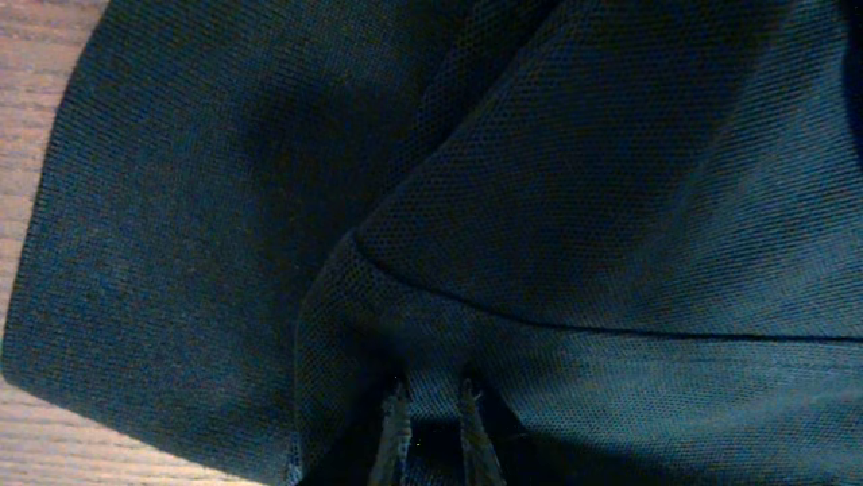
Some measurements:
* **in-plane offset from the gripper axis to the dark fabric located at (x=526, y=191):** Right: 20 millimeters, then up: 43 millimeters.
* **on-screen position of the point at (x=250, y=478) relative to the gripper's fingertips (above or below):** Below.
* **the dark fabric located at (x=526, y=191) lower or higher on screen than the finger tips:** Higher.
